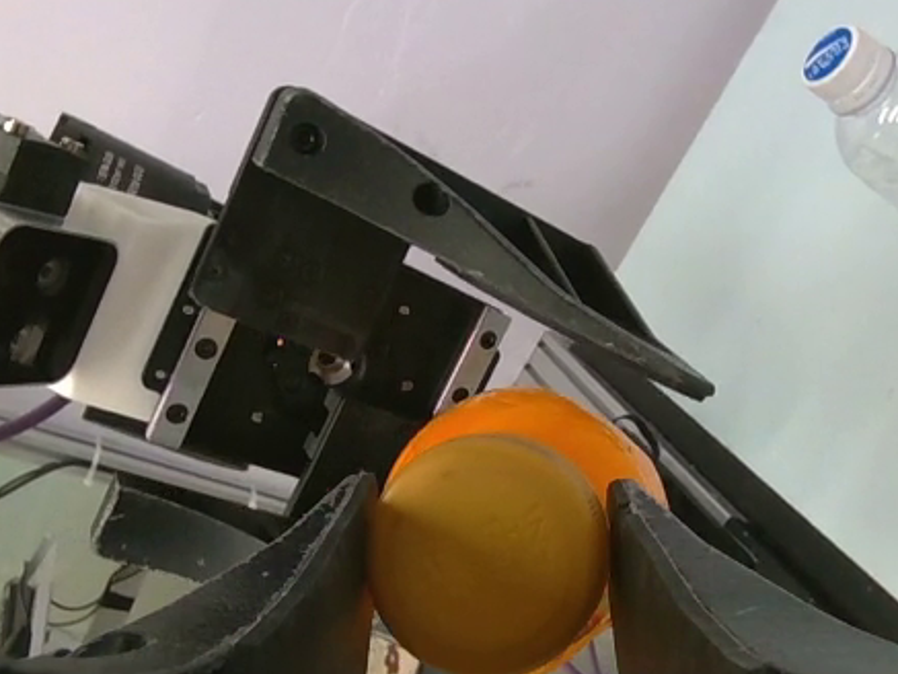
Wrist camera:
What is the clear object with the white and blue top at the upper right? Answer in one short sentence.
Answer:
It is a clear plastic bottle with a cap on it.
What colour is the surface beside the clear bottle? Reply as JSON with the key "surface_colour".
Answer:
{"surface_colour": "pale blue-green"}
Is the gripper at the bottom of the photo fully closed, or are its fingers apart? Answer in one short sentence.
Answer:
Its fingers are apart, with a round orange object between them.
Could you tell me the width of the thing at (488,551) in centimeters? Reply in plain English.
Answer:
Edge to edge, the thing at (488,551) spans 3.8 centimetres.
